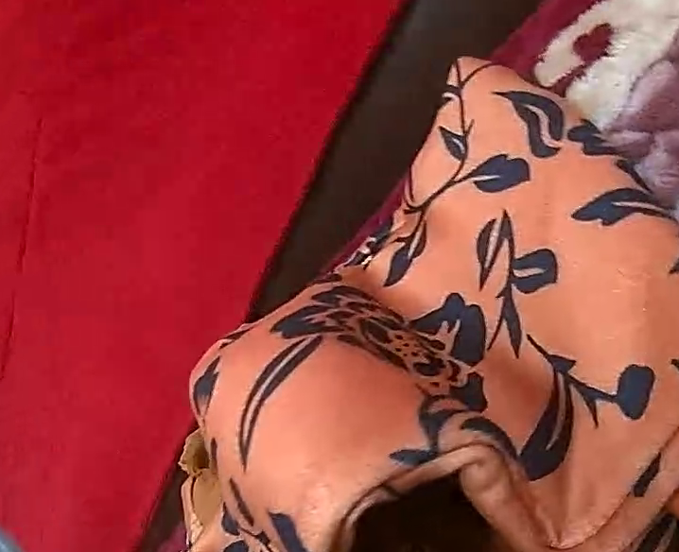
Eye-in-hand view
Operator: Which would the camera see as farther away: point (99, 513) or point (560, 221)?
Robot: point (99, 513)
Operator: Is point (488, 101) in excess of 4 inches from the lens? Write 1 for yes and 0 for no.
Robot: 1
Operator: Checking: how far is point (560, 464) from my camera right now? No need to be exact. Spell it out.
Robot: five inches
